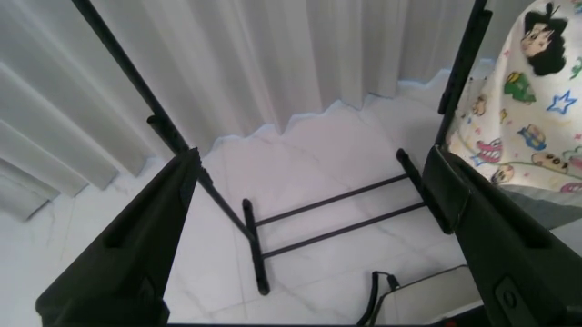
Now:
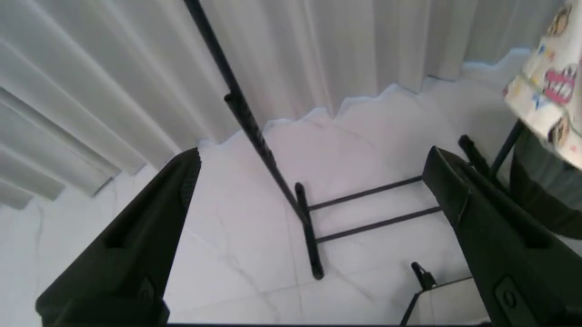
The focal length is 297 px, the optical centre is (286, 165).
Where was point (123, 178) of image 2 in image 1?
[62, 200]
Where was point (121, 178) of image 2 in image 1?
[60, 200]
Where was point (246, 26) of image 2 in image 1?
[188, 46]
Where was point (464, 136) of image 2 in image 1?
[400, 150]
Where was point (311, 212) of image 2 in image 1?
[258, 227]
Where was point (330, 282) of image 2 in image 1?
[276, 298]
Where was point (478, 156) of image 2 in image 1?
[412, 168]
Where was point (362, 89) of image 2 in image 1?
[308, 106]
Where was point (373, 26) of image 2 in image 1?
[312, 48]
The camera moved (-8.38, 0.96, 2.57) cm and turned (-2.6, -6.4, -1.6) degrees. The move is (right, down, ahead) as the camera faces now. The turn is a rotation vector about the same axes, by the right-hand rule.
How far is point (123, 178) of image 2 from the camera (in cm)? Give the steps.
In image 1: (62, 200)
Lens distortion: small
Without the rotation = (62, 200) rotated by (2.6, 6.4, 1.6) degrees = (110, 179)
Shift in x = 110 - 123 = -13 px
Pixels from centre = 110 - 286 = -176 px
Depth = (focal length * move right - pixels from centre * move ahead) / shift = (297 * (-8.38) - (-176) * 2.57) / (-13) = (-2488.86 - (-452.32)) / (-13) = -2036.54 / (-13) = 156.7 cm
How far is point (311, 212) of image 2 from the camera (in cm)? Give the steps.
In image 1: (258, 227)
Lens distortion: small
Without the rotation = (258, 227) rotated by (2.6, 6.4, 1.6) degrees = (290, 212)
Shift in x = 290 - 311 = -21 px
Pixels from centre = 290 - 286 = 4 px
Depth = (focal length * move right - pixels from centre * move ahead) / shift = (297 * (-8.38) - 4 * 2.57) / (-21) = (-2488.86 - 10.28) / (-21) = -2499.14 / (-21) = 119.0 cm
